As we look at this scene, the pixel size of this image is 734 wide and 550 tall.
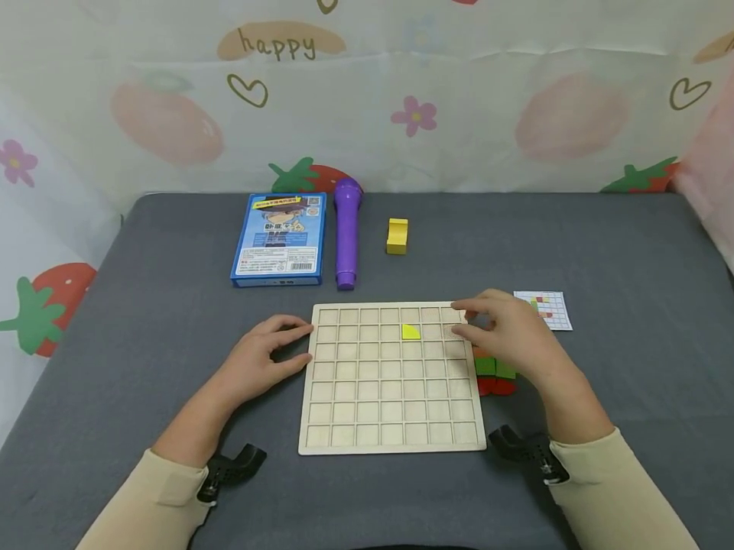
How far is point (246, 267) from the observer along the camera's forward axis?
0.60m

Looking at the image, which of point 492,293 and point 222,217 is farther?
point 222,217

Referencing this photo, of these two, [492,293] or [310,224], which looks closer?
[492,293]

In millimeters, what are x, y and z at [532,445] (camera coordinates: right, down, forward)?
(171, 196, 394)

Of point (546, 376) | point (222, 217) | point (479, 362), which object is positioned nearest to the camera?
point (546, 376)

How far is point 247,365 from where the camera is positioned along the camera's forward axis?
46.7 centimetres

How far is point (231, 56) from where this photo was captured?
518 millimetres

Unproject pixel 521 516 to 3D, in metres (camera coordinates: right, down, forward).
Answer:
(0.168, 0.291, 0.415)

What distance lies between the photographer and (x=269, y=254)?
61.5cm

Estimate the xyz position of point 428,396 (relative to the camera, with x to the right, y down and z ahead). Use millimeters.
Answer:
(79, 174, 500)

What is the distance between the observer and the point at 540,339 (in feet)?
1.32

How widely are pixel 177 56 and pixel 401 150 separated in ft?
1.10

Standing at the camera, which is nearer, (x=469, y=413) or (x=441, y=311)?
(x=469, y=413)

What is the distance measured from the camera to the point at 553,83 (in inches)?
20.72

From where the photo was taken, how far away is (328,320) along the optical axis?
0.57 meters

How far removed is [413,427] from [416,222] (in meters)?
0.37

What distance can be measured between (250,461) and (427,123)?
562 mm

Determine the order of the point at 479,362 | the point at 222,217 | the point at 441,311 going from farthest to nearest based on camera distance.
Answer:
the point at 222,217 > the point at 441,311 > the point at 479,362

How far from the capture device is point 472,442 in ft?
1.52

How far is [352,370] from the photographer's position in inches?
20.73

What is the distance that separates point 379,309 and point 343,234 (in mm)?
152

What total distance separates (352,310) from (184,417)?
9.91 inches

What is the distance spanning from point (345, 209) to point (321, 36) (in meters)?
0.27
